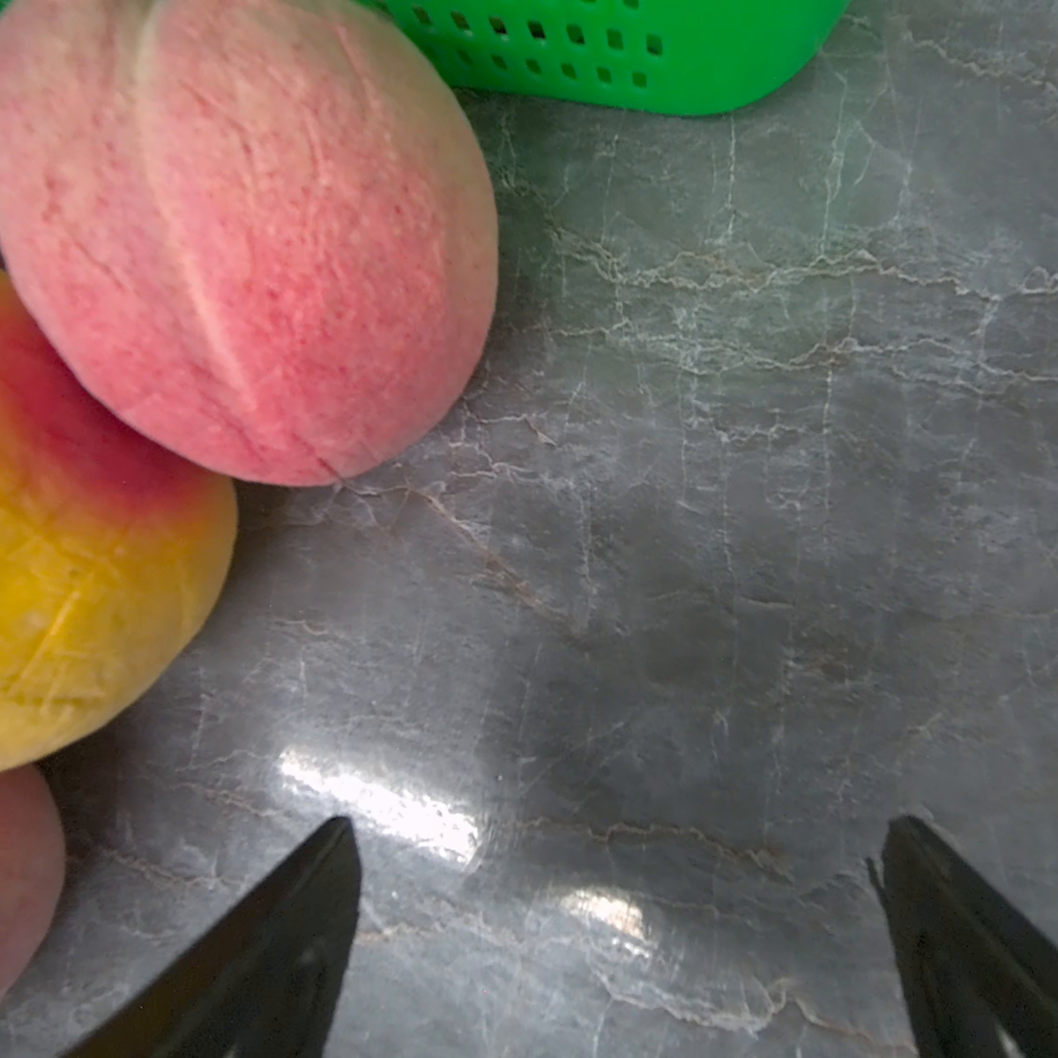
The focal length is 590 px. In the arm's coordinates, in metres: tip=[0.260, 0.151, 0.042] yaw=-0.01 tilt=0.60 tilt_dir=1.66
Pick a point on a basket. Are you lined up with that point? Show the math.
Basket: pixel (668, 56)
Going straight down, the gripper lands at: (625, 787)
Offset right in the image ≈ 0.009 m
Offset up in the image ≈ 0.135 m
Image right, in the arm's axes = (cos(yaw), sin(yaw)) = (cos(-0.01), sin(-0.01)) = (1.000, -0.010)
Image up, in the arm's axes = (-sin(yaw), cos(yaw)) = (0.010, 1.000)
Move = offset right · image right + offset up · image up = 0.009 · (1.000, -0.010) + 0.135 · (0.010, 1.000) = (0.010, 0.135) m
New position = tip + move = (0.260, 0.151) + (0.010, 0.135) = (0.270, 0.286) m
Distance to move = √(0.010² + 0.135²) = 0.135 m
Lined up (within 0.02 m)? 0.135 ≥ 0.02, so no
